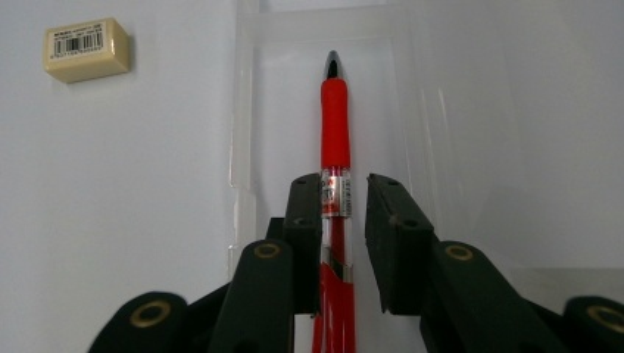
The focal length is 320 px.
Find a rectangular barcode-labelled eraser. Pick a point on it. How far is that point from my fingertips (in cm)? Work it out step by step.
Where the fingertips would meet: pixel (336, 195), depth: about 11.2 cm
Rectangular barcode-labelled eraser: pixel (86, 47), depth: about 14.4 cm
Ahead = object depth - fingertip depth = 14.4 - 11.2 = 3.2 cm
Right of the fingertips: about -11.1 cm
Down from the fingertips: about -6.5 cm
Straight-line distance = sqrt(ahead^2 + right^2 + down^2) = sqrt(3.2^2 + (-11.1)^2 + (-6.5)^2) = 13.3 cm
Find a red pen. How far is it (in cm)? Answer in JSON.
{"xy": [334, 321], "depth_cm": 9.1}
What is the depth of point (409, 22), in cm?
15.2
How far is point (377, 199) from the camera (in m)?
0.09
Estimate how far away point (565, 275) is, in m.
0.12
